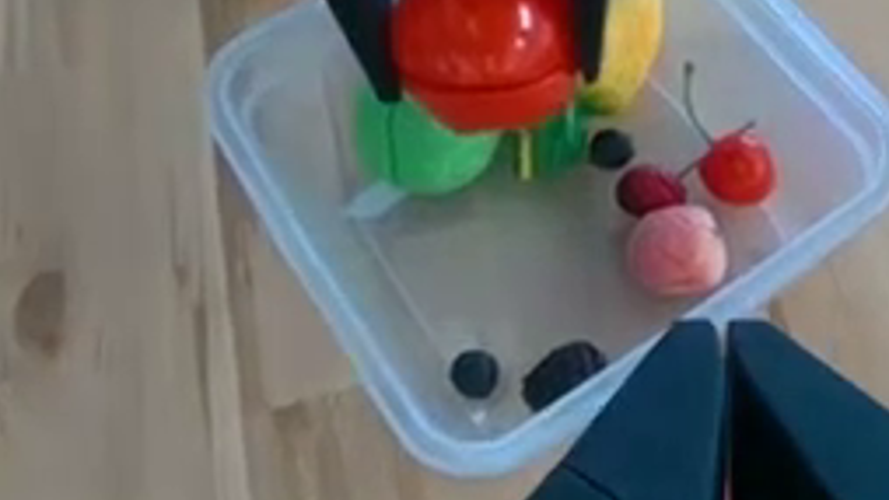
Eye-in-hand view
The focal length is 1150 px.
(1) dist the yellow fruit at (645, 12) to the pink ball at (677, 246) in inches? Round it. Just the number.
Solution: 3
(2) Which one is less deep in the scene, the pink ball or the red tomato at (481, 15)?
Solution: red tomato
